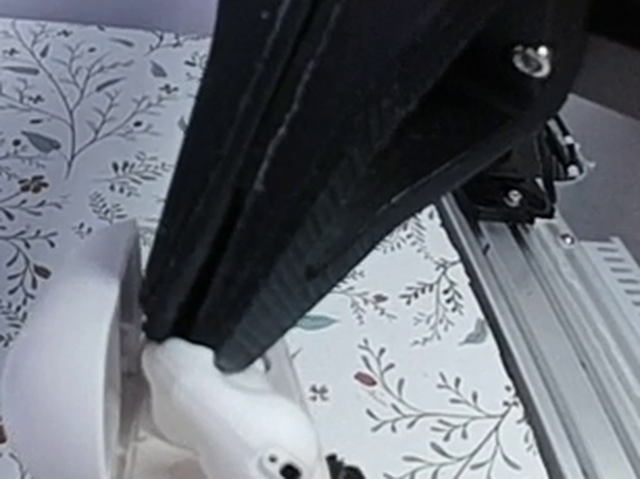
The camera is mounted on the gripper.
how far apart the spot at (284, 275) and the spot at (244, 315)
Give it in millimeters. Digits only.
6
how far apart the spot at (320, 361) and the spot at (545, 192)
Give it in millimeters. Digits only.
237
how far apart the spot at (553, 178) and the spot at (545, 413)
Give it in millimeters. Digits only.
233
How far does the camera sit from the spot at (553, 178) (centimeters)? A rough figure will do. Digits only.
52
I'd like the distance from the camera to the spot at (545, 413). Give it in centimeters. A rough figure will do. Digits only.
34
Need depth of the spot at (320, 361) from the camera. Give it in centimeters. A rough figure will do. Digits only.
34
